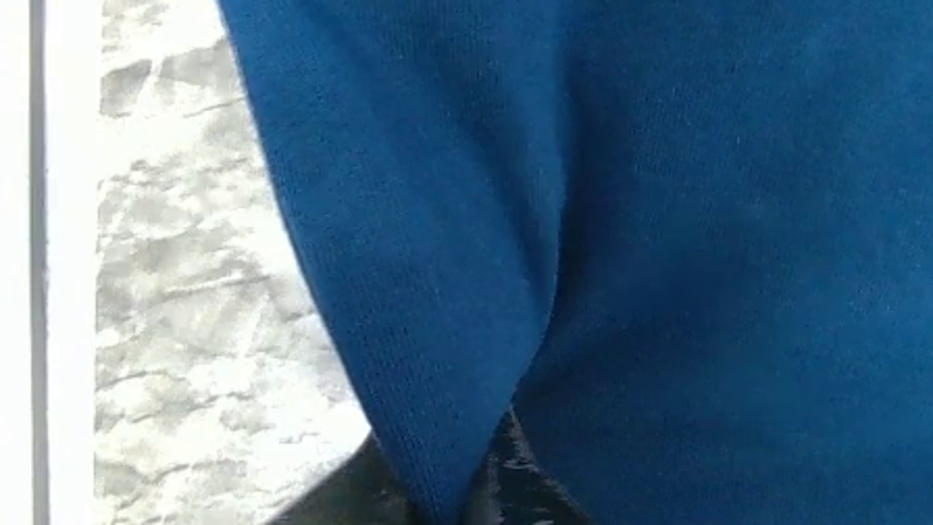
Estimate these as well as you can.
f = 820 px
(1) how far left or right do the fingers have to go to be in line with the navy-blue t-shirt @ 715,142
Solution: right 4.3 centimeters
(2) What's the forward offset of the navy-blue t-shirt @ 715,142 from the fingertips along the tool axis?
Solution: 3.0 centimeters
